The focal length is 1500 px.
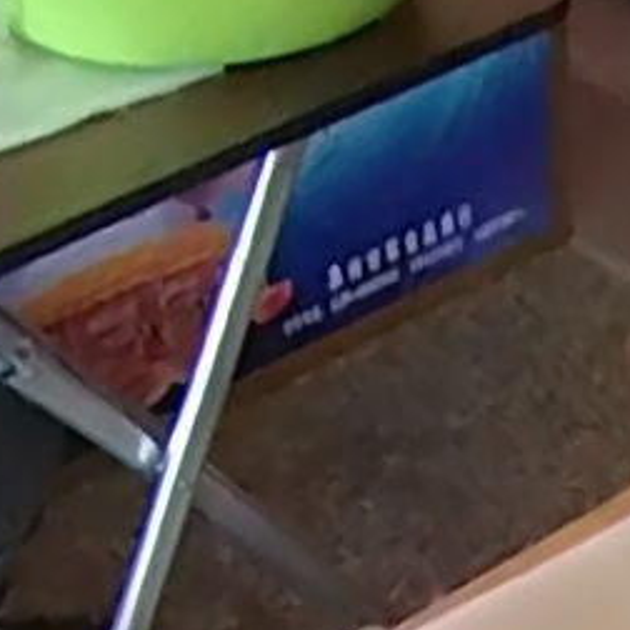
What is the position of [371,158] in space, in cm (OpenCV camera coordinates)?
(6.0, -16.5, 158.9)

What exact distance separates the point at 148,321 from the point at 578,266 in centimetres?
52.1

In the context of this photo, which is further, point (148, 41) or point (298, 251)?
point (298, 251)

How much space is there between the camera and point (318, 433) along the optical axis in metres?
1.67

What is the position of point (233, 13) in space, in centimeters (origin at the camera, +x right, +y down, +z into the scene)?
(-4.3, -16.2, 82.3)

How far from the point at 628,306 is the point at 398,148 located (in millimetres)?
321

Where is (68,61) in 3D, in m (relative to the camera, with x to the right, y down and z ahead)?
(-0.131, -0.136, 0.824)

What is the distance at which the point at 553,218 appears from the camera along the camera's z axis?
1.84 meters

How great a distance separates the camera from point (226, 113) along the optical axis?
870 millimetres

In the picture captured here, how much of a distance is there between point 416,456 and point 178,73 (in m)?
0.82

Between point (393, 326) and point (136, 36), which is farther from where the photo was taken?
point (393, 326)

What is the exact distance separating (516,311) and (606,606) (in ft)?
4.28

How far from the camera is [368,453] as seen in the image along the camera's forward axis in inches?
65.59

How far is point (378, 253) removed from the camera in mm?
1717

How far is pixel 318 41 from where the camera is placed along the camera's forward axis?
34.31 inches

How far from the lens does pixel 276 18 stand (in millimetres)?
840

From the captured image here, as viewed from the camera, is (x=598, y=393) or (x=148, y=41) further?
(x=598, y=393)

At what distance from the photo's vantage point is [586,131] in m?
1.81

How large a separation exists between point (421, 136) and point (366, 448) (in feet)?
1.14

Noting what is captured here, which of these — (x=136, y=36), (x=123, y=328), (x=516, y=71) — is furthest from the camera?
(x=516, y=71)

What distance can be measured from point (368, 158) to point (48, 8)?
31.72 inches

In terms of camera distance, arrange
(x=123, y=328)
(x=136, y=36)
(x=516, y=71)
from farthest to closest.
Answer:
1. (x=516, y=71)
2. (x=123, y=328)
3. (x=136, y=36)

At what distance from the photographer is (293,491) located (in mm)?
1622
